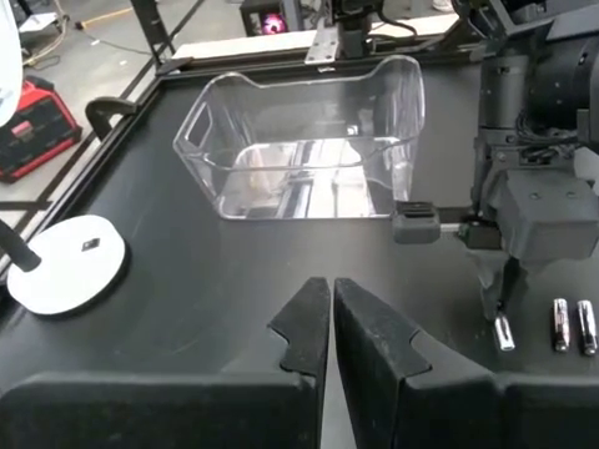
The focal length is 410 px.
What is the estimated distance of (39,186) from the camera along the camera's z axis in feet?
8.520

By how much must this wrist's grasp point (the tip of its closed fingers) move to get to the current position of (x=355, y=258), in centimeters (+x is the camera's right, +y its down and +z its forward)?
(5.1, 1.6, 32.2)

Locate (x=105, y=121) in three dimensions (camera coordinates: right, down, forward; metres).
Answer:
(-0.362, -0.192, 0.748)

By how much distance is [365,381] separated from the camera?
7.5 centimetres

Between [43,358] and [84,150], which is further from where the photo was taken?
[84,150]

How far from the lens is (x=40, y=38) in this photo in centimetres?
469.7

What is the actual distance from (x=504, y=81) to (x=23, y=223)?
8.970 ft

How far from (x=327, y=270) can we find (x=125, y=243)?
264mm

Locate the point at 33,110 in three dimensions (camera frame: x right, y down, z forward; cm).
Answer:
(-175.7, -75.3, 262.4)

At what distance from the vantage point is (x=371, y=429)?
7.3cm

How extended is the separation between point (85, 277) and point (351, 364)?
44.2 centimetres

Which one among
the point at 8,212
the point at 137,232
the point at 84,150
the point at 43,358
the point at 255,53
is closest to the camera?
the point at 43,358

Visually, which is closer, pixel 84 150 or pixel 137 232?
pixel 137 232

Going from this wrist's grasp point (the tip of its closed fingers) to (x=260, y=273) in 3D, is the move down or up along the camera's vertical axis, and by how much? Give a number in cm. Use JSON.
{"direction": "down", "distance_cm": 3.3}

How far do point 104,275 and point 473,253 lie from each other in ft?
1.257

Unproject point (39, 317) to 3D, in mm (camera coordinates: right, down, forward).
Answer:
(-293, 105, 447)

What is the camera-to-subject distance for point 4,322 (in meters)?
0.449

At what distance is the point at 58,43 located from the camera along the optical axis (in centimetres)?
442.7

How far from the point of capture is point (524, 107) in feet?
0.826

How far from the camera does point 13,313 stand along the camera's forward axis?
45.6 cm

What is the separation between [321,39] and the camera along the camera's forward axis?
753 millimetres

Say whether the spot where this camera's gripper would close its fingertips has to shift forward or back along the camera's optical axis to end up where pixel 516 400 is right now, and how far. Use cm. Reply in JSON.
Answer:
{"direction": "back", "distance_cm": 7.5}

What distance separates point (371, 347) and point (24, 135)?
3.195 meters

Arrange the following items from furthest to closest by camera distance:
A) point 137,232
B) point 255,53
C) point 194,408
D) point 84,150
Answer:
point 84,150, point 255,53, point 137,232, point 194,408

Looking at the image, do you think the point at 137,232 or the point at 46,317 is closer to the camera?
the point at 46,317

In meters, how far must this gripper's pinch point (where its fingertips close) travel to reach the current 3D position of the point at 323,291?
0.015

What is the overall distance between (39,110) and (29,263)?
2757mm
